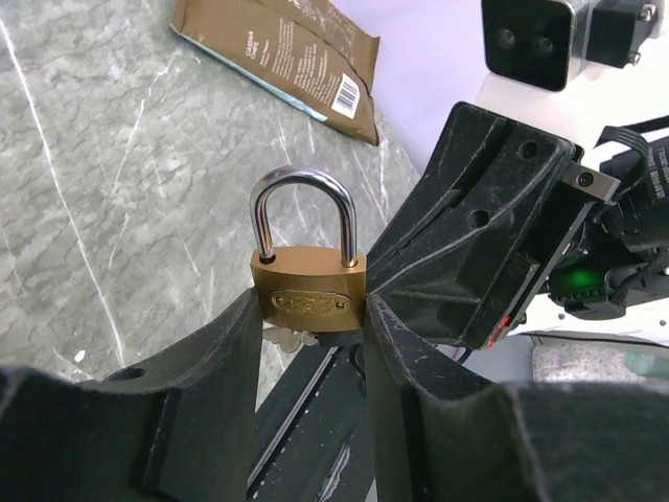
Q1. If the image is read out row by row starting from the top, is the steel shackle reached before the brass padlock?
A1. yes

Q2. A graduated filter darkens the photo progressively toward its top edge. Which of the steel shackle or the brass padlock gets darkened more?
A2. the steel shackle

